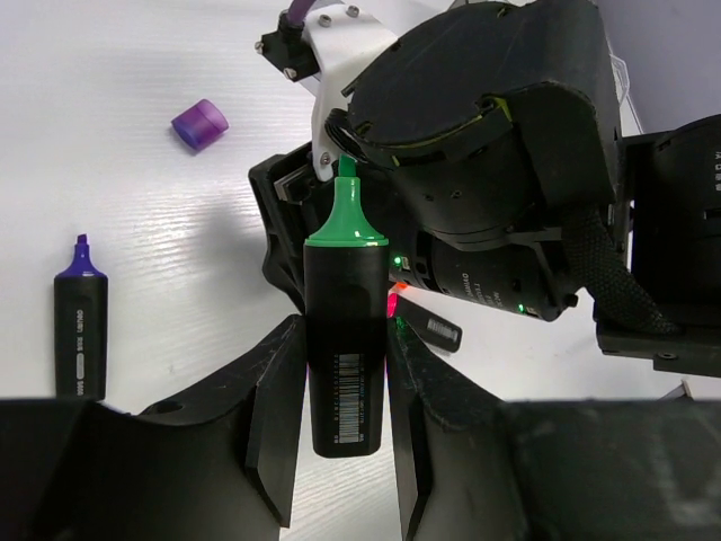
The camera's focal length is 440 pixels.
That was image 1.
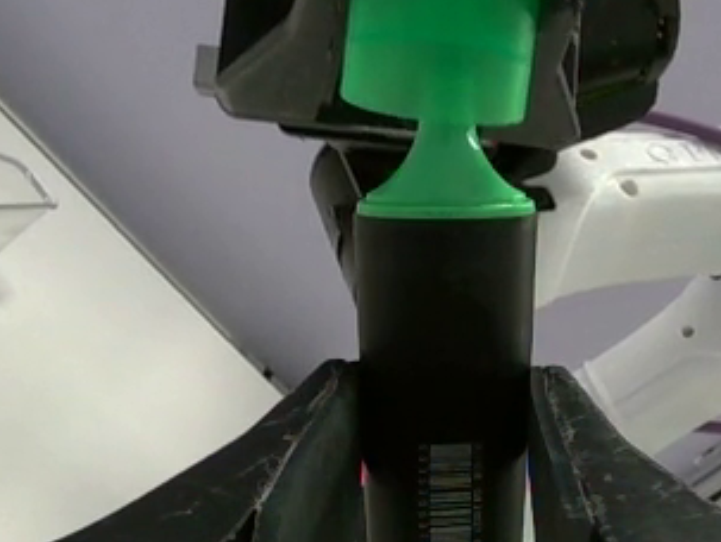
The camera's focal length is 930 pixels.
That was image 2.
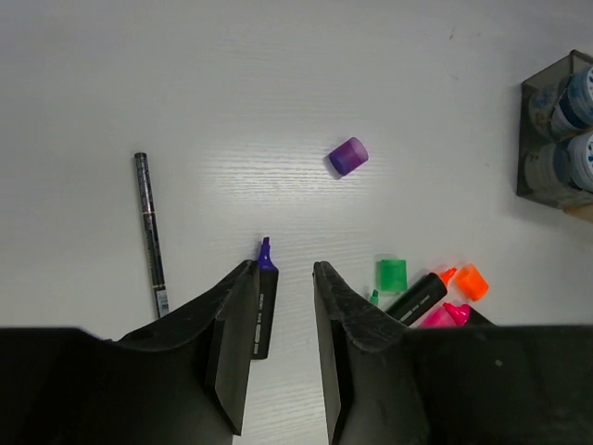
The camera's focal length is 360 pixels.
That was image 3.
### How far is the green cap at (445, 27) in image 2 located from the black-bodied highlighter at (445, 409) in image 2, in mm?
Straight-line distance, the green cap at (445, 27) in image 2 to the black-bodied highlighter at (445, 409) in image 2: 55 millimeters.

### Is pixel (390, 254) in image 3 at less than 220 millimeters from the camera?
No.

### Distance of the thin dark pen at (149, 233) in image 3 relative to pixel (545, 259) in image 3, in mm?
Between pixel (545, 259) in image 3 and the thin dark pen at (149, 233) in image 3, the distance is 436 millimeters.

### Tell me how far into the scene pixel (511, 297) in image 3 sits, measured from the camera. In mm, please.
Measured from the camera, pixel (511, 297) in image 3 is 403 millimeters away.

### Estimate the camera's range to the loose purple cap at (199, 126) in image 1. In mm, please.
The loose purple cap at (199, 126) in image 1 appears at a camera distance of 310 millimeters.

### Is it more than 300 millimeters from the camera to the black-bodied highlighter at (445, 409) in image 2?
No.

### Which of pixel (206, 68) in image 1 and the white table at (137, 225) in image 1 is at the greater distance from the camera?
Of the pair pixel (206, 68) in image 1 and the white table at (137, 225) in image 1, the one farther out is pixel (206, 68) in image 1.

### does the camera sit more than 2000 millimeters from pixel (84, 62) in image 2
No.

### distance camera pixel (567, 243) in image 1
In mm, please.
Looking through the camera, pixel (567, 243) in image 1 is about 137 millimeters away.

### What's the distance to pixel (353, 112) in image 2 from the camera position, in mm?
Relative to the camera, pixel (353, 112) in image 2 sits at a depth of 193 millimeters.

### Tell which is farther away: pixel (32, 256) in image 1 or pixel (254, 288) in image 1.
Between pixel (254, 288) in image 1 and pixel (32, 256) in image 1, the one that lies farther from the camera is pixel (254, 288) in image 1.

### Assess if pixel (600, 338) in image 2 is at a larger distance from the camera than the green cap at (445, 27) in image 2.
Yes.

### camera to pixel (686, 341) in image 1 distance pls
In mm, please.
Pixel (686, 341) in image 1 appears at a camera distance of 130 millimeters.

